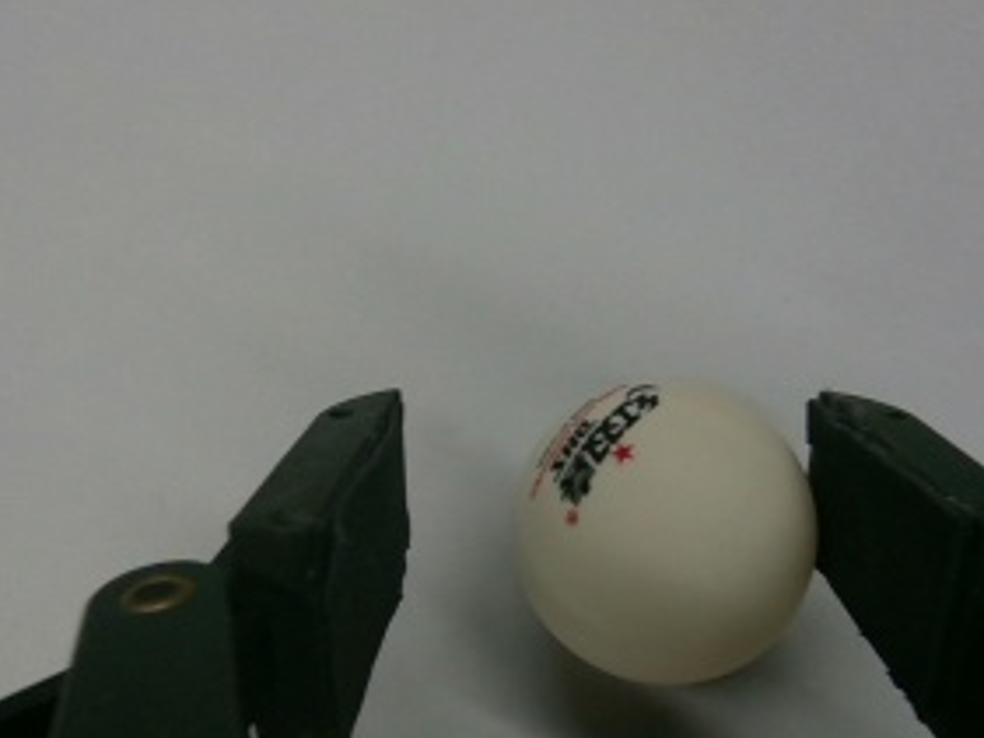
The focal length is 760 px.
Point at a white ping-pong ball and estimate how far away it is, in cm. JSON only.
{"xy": [663, 526], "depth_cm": 8.7}
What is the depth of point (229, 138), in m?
0.16
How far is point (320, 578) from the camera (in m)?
0.07
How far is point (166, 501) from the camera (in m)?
0.12
